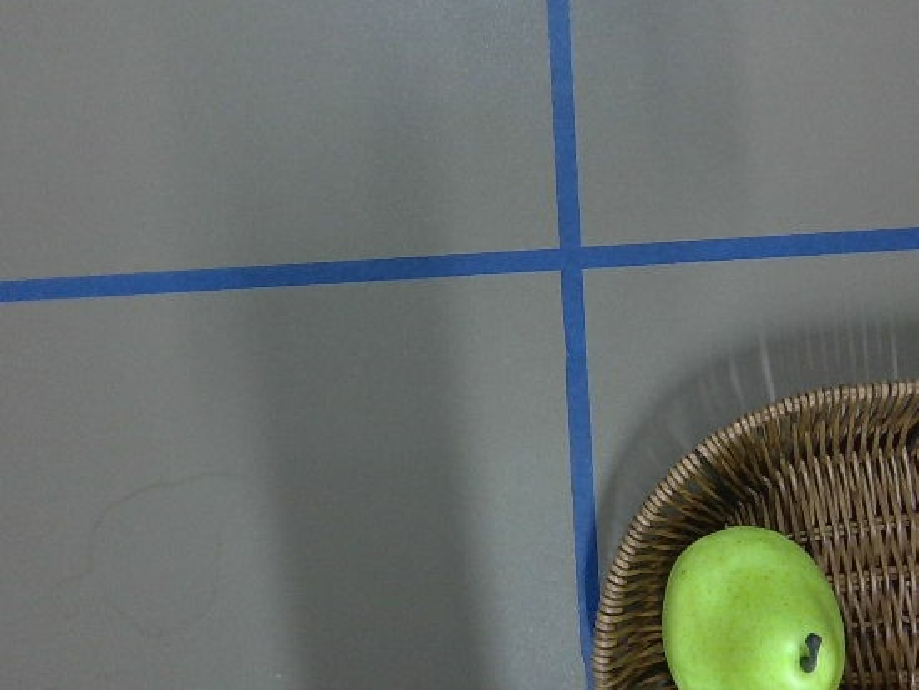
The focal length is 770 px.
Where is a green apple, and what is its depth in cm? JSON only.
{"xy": [752, 618], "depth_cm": 27.0}
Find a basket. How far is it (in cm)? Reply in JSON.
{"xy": [844, 468], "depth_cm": 33.8}
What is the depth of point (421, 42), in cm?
35.4
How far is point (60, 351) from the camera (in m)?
0.356
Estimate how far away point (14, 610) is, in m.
0.356
